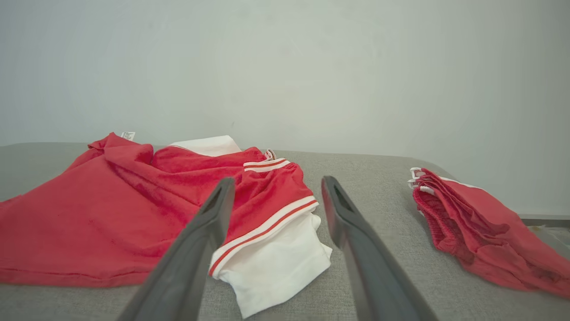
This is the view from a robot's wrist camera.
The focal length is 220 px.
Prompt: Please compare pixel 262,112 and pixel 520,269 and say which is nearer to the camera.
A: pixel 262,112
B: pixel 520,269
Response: B

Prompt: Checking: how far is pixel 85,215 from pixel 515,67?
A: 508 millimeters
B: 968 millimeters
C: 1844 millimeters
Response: B

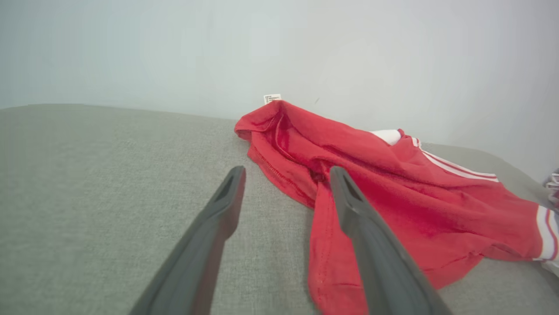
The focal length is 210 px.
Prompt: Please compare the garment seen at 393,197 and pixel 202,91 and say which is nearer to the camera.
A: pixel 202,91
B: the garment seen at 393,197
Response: B

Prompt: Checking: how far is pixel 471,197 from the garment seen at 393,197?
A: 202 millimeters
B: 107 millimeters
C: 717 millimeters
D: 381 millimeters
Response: B

